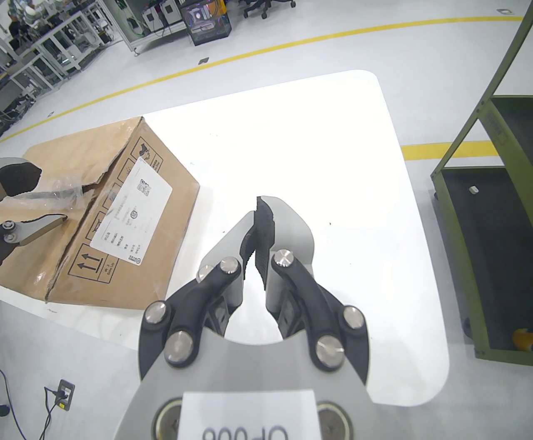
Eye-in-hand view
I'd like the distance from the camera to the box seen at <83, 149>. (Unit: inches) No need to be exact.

Around 11 in

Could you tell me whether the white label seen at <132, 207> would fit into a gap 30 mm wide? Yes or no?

No

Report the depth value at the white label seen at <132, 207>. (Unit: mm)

Around 259 mm

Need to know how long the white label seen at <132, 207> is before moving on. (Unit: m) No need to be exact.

Around 0.13 m

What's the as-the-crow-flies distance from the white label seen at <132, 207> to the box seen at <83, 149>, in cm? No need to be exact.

Around 12 cm

